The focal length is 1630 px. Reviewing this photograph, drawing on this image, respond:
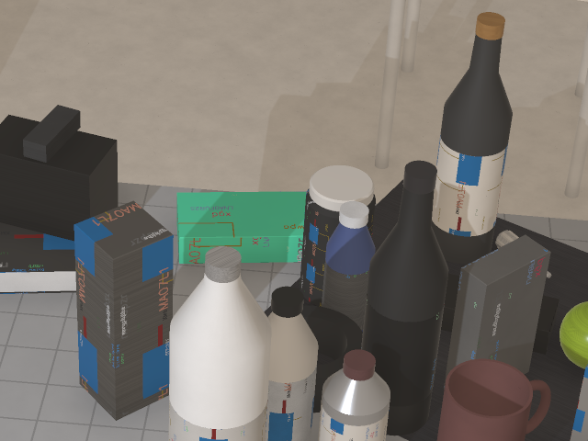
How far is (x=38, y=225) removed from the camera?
5.991 ft

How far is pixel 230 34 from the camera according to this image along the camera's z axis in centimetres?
364.3

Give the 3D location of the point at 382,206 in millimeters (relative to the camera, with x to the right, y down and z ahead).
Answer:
(107, -17, 1959)

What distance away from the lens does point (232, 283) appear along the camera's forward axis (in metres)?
1.361

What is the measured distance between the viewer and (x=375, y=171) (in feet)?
10.635

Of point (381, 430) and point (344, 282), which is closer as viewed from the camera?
point (381, 430)

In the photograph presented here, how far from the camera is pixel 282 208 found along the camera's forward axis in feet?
6.171

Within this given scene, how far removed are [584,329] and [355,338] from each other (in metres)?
0.241

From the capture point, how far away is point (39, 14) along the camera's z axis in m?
3.671

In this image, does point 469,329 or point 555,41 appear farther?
point 555,41

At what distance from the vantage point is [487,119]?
1763 millimetres

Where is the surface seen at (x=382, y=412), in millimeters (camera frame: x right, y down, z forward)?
(84, 182, 1543)

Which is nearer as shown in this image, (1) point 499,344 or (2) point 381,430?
(2) point 381,430

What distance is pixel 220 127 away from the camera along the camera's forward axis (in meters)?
3.340

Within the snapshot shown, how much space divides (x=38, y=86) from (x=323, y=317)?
184.8cm

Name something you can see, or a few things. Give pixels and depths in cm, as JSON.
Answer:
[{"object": "box", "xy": [124, 308], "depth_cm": 156.1}]

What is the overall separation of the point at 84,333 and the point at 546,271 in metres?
0.469

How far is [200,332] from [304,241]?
0.413 m
